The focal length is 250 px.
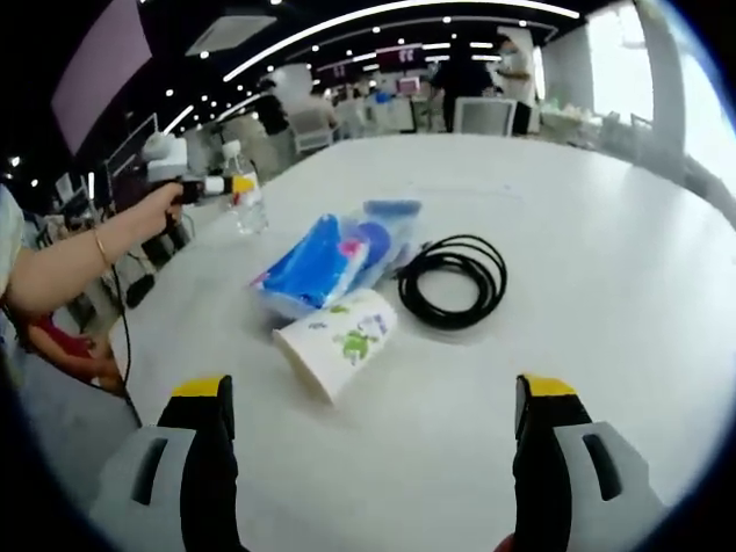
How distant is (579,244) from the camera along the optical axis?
0.243 metres

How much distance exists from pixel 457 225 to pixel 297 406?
297 millimetres

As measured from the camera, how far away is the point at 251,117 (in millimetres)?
3736

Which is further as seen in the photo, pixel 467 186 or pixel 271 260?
pixel 467 186

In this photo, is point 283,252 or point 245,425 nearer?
point 245,425

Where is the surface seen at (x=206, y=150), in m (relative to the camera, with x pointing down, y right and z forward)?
(-2.625, -3.421, 3.854)

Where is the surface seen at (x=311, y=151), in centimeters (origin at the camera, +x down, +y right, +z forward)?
(-152.5, -69.4, 269.0)

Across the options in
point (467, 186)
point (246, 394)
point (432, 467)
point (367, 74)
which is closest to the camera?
point (432, 467)

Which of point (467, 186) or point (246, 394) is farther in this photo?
point (467, 186)

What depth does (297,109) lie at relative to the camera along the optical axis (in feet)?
7.445

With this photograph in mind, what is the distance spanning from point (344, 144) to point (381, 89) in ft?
9.256

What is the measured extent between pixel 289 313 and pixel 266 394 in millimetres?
80

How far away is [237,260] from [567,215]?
558mm

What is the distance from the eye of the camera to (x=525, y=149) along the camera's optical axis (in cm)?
58.9

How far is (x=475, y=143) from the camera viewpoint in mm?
681

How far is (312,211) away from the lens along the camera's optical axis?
1.495 ft

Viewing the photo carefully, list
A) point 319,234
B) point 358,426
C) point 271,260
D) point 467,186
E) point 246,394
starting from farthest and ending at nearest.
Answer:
point 467,186, point 271,260, point 319,234, point 246,394, point 358,426

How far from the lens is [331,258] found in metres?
0.270

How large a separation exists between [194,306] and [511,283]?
0.427m

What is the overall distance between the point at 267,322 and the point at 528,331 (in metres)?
0.267

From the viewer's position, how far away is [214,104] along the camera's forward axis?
3.557 meters

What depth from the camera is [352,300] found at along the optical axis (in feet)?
0.605

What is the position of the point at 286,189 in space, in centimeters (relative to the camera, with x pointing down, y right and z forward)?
(-23.5, -22.4, 61.8)
